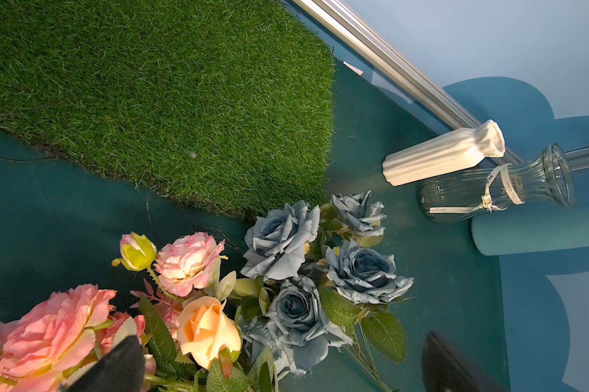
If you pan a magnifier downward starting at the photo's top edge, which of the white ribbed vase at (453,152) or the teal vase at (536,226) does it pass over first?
The white ribbed vase.

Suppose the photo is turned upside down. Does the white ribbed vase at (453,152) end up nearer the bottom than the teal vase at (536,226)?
Yes.

